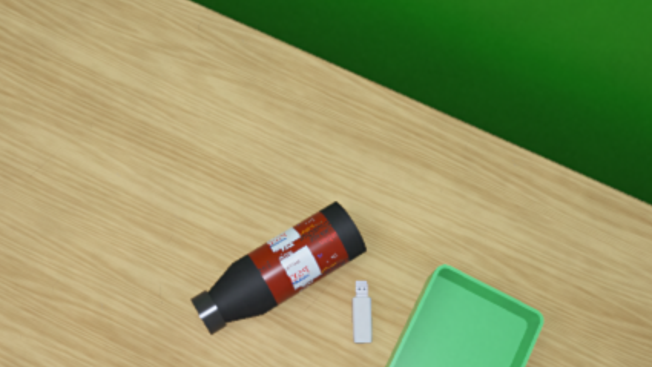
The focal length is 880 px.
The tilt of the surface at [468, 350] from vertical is 90°.
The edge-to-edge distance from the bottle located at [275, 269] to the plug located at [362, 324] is 1.5 cm.
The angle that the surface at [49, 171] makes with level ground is 0°.
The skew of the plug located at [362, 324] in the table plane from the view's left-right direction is 89°.
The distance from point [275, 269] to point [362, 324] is 7.9 cm.
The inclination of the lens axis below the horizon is 75°.
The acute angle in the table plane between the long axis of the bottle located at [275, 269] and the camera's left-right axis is 32°.
